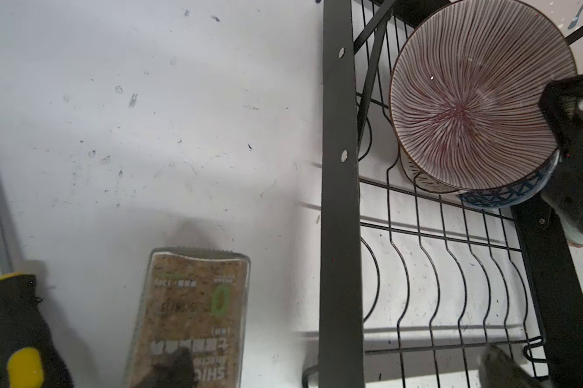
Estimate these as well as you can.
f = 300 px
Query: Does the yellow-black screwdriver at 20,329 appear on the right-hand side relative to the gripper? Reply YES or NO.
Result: NO
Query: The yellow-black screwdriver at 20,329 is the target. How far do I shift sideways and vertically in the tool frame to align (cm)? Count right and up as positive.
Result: -14.4, -2.7
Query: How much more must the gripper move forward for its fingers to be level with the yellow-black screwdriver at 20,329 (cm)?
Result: 3.5
